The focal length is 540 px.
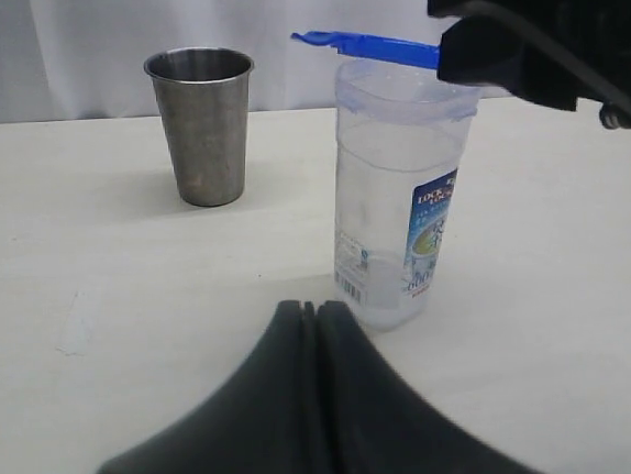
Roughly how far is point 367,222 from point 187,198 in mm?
232

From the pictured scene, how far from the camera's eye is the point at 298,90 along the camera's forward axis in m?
0.68

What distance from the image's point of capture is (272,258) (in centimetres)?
43.4

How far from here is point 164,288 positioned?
0.40 m

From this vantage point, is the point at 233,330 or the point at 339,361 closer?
the point at 339,361

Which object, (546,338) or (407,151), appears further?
(546,338)

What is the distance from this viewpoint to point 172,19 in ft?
1.95

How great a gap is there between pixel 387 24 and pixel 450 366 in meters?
0.45

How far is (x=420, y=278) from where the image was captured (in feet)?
1.14

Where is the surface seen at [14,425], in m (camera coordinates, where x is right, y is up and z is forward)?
(-0.167, -0.104, 0.308)

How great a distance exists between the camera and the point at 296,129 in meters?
0.64

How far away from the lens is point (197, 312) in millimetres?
383

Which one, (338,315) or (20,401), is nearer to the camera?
(338,315)

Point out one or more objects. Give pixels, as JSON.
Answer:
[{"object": "clear container", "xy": [401, 193]}]

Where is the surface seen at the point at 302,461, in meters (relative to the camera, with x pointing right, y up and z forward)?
(-0.001, -0.024, 0.059)

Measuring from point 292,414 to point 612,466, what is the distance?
0.29 meters

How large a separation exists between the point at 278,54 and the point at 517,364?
454 millimetres

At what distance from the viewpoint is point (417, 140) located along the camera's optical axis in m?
0.27
